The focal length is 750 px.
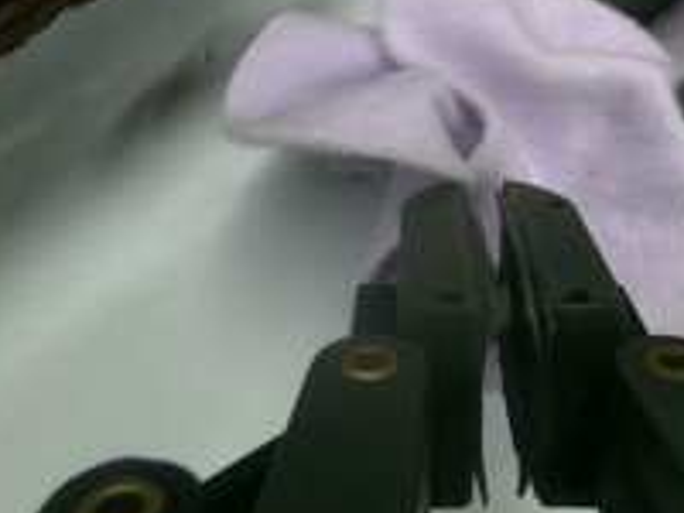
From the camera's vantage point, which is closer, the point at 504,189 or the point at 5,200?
the point at 504,189

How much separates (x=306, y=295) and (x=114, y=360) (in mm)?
32

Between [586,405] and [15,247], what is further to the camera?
[15,247]

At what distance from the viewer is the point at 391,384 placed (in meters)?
0.07

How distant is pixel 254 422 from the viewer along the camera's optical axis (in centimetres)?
12.4

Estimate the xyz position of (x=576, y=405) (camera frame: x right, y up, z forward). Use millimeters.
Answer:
(23, -14, 71)

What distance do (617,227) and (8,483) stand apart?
97mm

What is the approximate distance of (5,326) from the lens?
0.12 m

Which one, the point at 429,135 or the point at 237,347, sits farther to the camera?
the point at 237,347

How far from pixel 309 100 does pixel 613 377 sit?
5.2 centimetres

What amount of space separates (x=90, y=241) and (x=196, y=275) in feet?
0.06

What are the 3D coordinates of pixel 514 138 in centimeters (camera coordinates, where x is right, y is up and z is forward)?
(2.4, 1.6, 10.0)

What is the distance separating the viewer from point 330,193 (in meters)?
0.14

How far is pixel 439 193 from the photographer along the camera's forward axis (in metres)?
0.09

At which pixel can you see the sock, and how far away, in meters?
(620, 124), 0.099 meters

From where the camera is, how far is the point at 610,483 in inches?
2.81

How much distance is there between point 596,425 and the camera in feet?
0.23

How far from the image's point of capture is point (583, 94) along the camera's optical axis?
99mm
